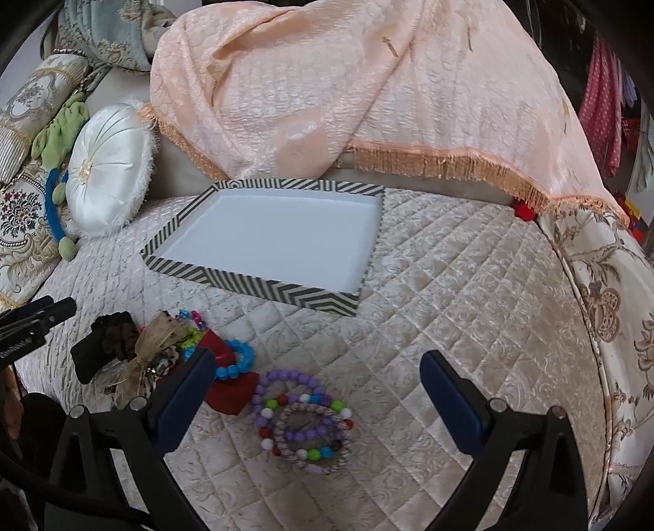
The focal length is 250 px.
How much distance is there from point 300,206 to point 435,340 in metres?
0.297

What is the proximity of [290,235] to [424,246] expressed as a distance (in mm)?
186

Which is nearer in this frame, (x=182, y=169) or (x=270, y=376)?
(x=270, y=376)

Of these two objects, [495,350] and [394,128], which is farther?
[394,128]

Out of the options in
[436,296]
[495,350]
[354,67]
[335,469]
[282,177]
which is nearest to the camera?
[335,469]

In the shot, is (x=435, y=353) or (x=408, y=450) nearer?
(x=435, y=353)

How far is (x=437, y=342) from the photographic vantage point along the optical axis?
21.7 centimetres

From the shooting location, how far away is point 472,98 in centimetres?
27.6

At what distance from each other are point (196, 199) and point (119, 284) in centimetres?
21.0

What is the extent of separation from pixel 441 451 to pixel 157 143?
0.744 meters

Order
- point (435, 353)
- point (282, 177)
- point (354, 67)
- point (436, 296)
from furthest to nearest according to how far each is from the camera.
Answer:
point (282, 177)
point (354, 67)
point (436, 296)
point (435, 353)

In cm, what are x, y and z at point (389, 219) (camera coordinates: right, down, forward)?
(11.2, -9.2, 36.3)

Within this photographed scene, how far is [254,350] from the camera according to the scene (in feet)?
0.766

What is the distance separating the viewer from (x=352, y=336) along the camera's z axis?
0.766 feet

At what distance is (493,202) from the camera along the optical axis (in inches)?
16.39

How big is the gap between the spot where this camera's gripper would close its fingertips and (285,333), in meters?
0.120

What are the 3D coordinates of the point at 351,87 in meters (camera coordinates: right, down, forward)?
(0.058, -0.315, 0.319)

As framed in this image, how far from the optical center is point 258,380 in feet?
0.651

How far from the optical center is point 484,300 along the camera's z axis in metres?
0.240

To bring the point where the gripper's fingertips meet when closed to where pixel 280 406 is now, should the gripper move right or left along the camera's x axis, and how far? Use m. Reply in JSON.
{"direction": "left", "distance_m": 0.030}

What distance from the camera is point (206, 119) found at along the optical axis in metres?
0.384

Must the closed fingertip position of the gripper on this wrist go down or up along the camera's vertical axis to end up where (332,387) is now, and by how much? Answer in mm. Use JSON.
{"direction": "down", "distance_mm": 56}

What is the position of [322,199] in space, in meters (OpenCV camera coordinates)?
(0.011, -0.132, 0.402)

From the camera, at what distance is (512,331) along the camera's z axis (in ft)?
0.679

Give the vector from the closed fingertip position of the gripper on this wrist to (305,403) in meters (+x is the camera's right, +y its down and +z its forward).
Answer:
(-0.009, 0.060, 0.050)

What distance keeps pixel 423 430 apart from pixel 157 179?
77.4 centimetres

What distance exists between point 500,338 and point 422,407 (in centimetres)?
11.6
